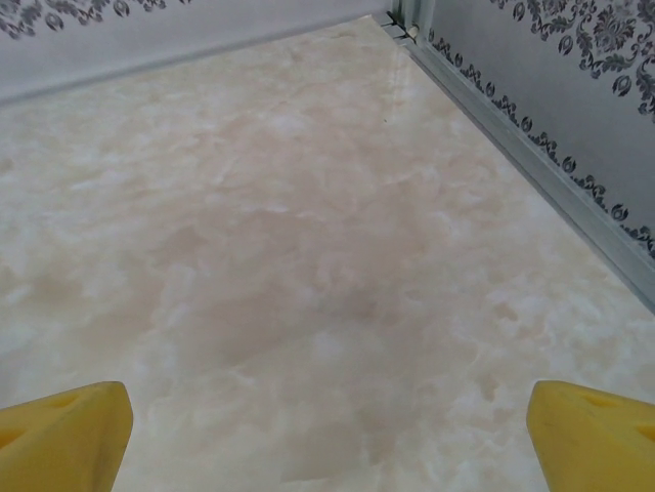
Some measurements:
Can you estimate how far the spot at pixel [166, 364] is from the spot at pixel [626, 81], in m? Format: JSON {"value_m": 0.363}
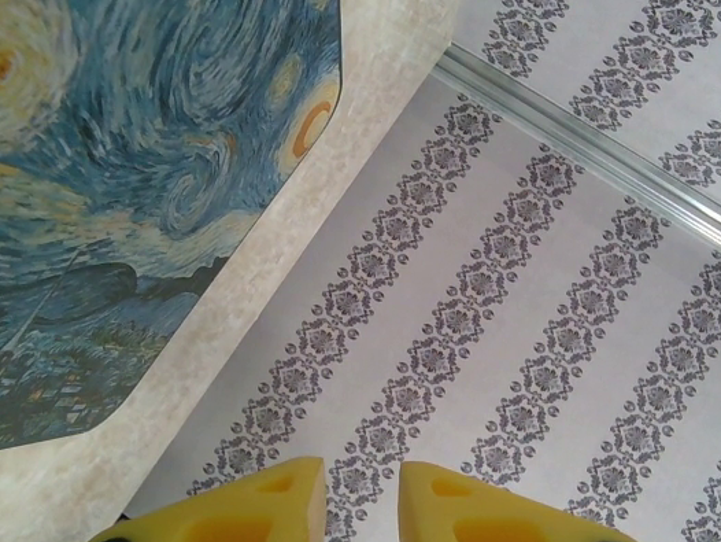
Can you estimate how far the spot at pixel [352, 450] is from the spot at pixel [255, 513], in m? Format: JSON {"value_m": 0.629}
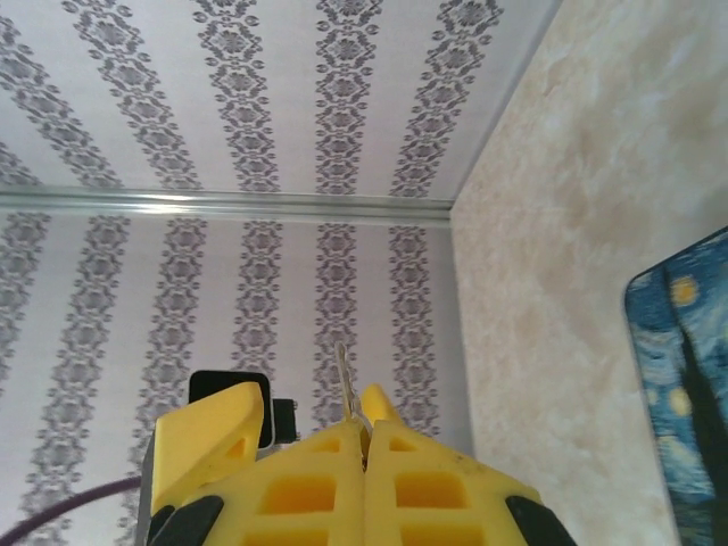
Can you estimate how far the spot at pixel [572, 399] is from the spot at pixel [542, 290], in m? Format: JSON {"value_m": 0.114}
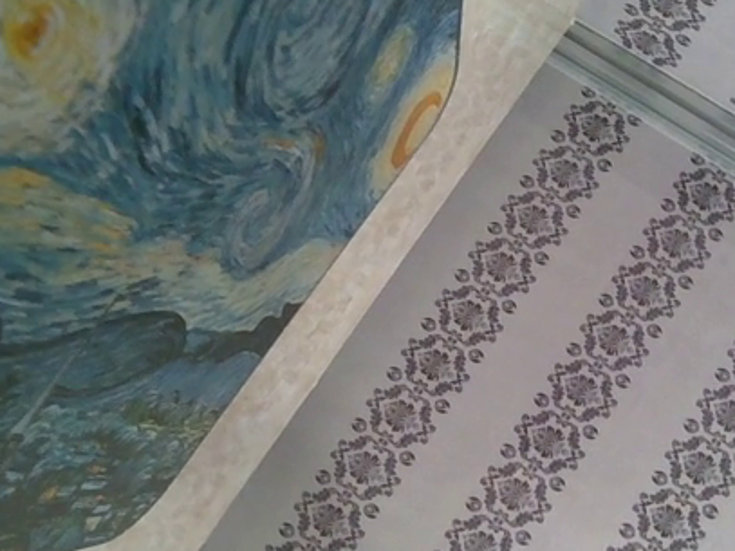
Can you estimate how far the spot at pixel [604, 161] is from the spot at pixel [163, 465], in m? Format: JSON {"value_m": 0.663}
